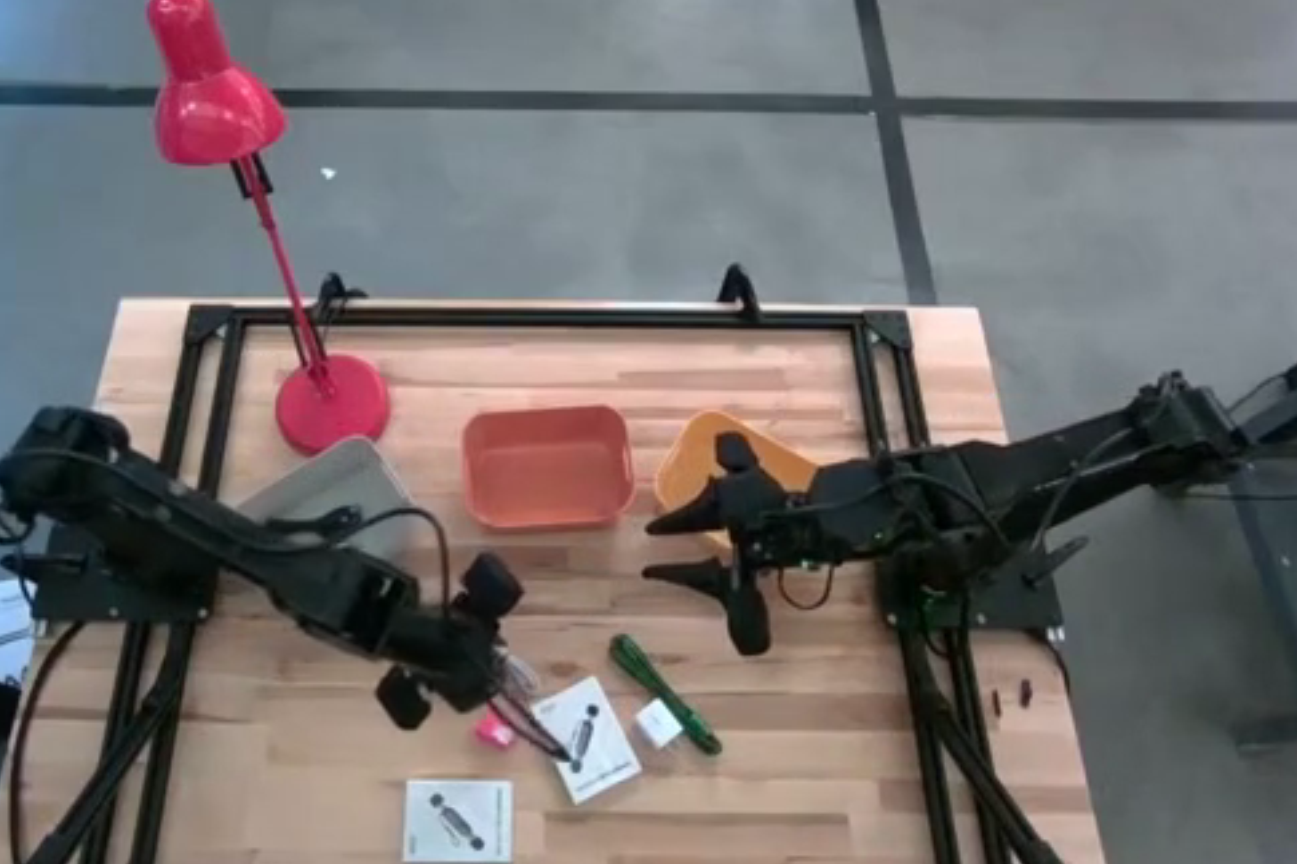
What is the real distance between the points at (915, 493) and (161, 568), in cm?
74.2
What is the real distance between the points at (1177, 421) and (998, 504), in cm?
16.2
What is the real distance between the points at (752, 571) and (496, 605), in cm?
25.5
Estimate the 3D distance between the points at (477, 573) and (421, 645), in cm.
14.3
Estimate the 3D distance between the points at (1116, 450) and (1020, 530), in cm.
20.8
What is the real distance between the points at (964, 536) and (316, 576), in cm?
50.7
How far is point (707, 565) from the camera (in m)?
0.703
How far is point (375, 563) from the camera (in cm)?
72.6
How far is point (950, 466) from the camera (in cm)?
66.0
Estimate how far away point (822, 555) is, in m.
0.683
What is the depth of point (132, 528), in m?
0.837
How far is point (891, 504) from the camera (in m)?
0.598
